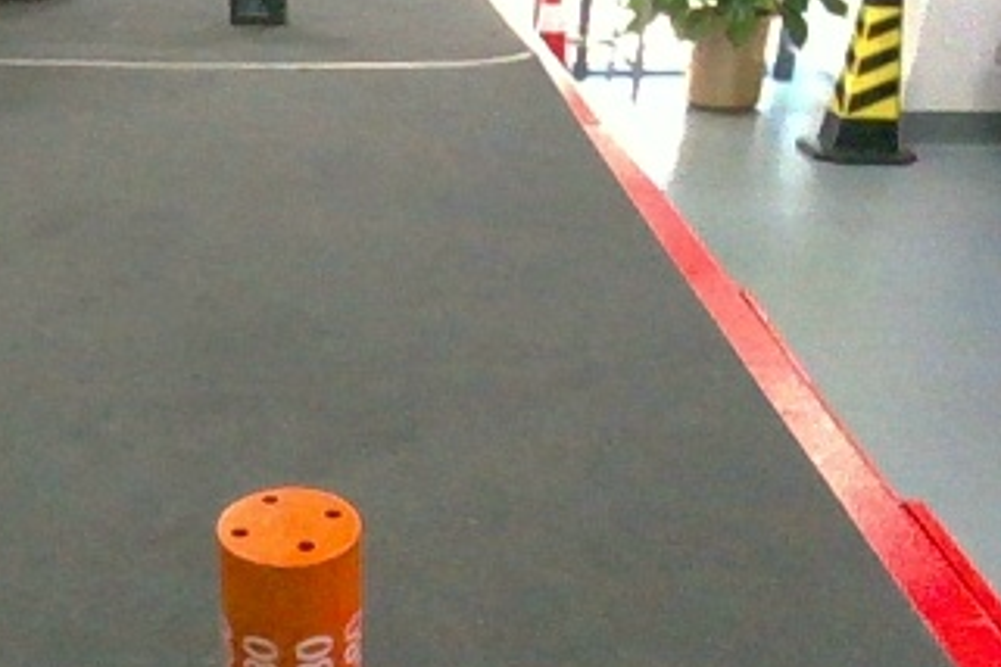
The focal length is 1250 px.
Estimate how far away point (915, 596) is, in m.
0.489
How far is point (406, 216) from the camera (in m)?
0.934
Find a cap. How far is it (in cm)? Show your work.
Location: (291, 621)
Edge pixels: (222, 623), (363, 623)
Apparent span = 363 - 222 = 141 px
Actual span: about 4.4 cm
Depth = focal length * actual span / apparent span = 1250 * 4.4 / 141 = 39.0 cm
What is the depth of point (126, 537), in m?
0.528
